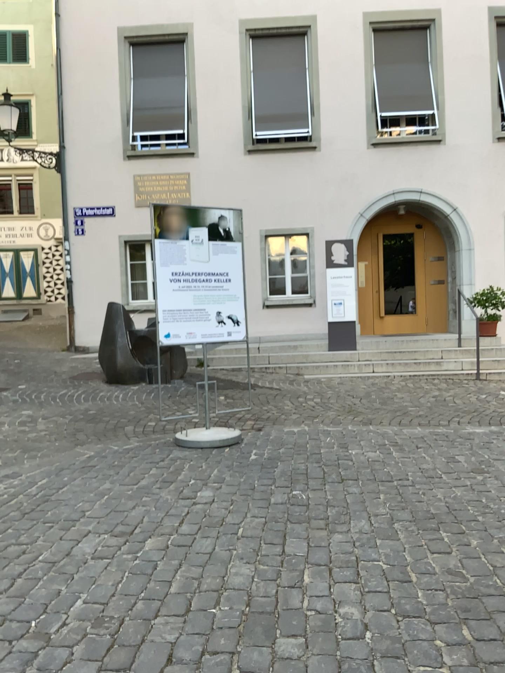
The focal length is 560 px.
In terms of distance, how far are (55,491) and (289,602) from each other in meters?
1.96

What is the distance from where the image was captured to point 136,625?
217cm

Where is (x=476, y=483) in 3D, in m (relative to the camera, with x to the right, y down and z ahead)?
(1.45, 1.00, 3.65)

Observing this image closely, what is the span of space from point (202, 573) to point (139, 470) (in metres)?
1.65

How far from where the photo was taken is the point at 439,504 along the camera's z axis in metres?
3.32

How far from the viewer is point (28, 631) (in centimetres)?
214

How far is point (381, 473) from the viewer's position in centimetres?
394

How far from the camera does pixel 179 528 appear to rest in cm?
304

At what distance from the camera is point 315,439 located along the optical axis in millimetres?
4871

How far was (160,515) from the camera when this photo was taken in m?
3.22

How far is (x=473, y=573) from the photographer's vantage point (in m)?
2.51

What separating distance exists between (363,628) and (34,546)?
1674 millimetres

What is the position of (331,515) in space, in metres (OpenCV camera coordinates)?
(0.45, 1.05, 3.19)

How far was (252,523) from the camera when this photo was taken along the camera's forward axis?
3.10 m

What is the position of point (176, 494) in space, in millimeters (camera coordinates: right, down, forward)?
(-476, 1048, 3580)
